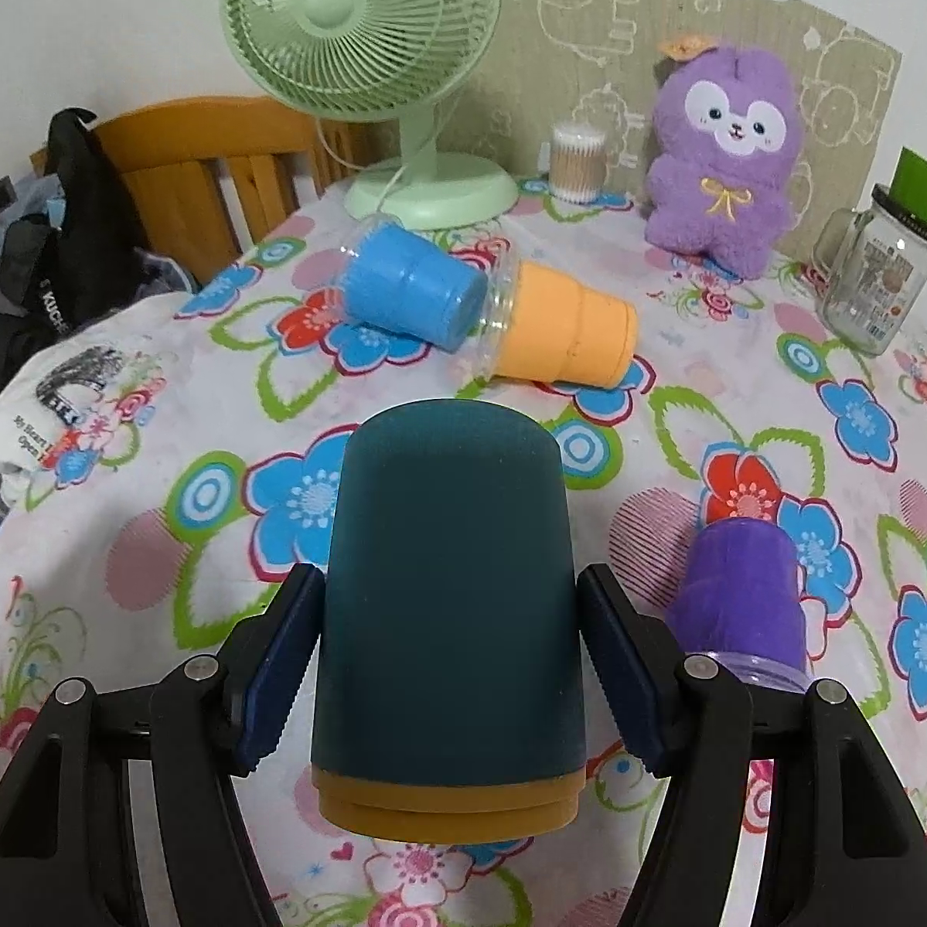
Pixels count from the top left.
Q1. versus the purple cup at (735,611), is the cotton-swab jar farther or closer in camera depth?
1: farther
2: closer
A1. 1

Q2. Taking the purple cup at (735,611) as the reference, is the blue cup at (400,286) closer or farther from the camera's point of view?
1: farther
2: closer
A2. 1

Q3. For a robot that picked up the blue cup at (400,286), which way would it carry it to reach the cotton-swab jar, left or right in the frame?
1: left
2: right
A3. 2

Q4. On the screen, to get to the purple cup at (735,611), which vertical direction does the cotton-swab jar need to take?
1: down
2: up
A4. 1

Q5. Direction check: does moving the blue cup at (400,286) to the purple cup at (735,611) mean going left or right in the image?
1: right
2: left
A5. 1

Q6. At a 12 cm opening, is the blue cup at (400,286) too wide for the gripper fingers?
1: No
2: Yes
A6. 1

